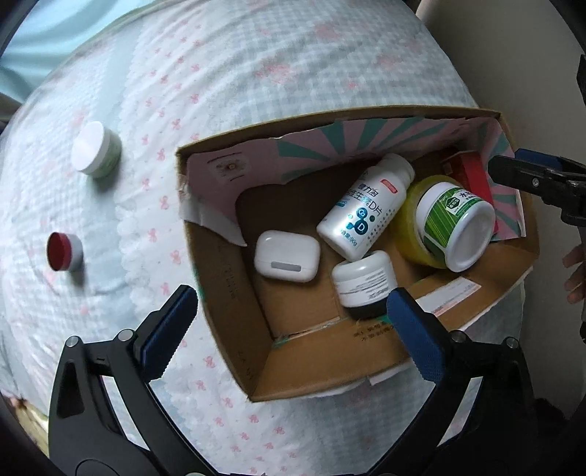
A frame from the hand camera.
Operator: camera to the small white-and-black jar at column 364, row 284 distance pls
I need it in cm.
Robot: Roughly 16.9 cm from the viewpoint.
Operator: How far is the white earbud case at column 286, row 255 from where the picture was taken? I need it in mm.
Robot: About 197 mm from the camera.
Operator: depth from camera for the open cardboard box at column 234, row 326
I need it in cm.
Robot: Around 14.0 cm.
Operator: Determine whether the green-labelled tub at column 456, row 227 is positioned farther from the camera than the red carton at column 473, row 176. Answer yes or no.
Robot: No
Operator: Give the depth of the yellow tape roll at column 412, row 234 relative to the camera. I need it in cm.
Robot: Roughly 18.9 cm.
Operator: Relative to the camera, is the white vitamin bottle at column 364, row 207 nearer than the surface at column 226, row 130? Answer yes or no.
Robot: Yes
